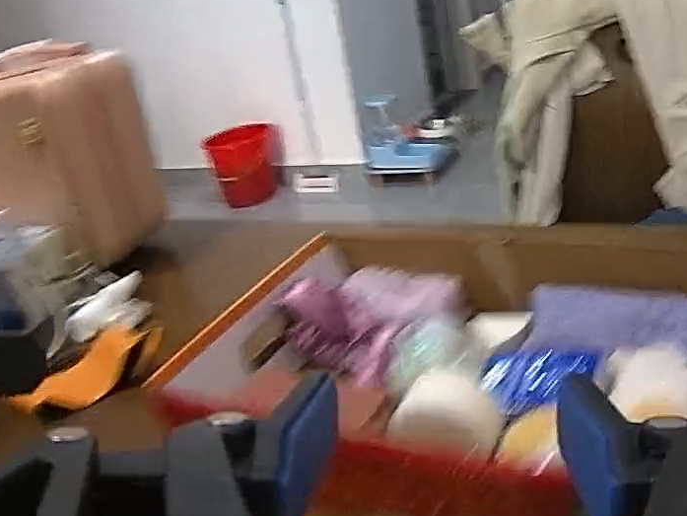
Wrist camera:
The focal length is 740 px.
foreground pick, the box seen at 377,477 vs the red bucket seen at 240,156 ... the box
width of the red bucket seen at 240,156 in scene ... 27.6 centimeters
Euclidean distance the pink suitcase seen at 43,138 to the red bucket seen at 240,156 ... 246.3 centimeters
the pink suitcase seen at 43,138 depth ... 66.2 centimeters
